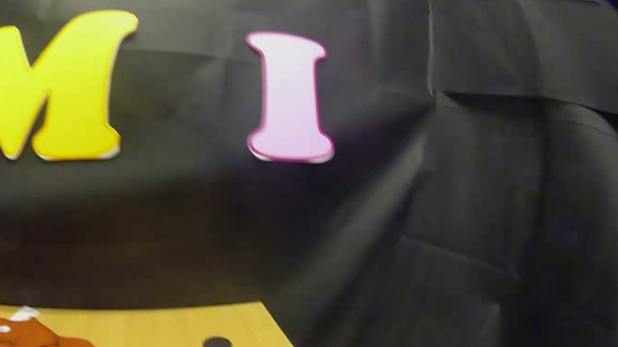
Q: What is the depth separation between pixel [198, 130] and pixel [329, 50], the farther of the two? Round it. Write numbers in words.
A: thirteen centimetres
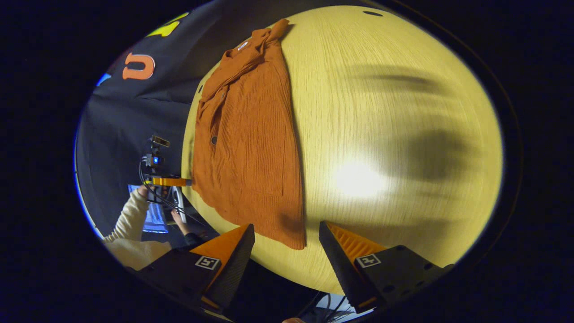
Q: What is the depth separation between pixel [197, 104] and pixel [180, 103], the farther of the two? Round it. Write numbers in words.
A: twenty-three centimetres
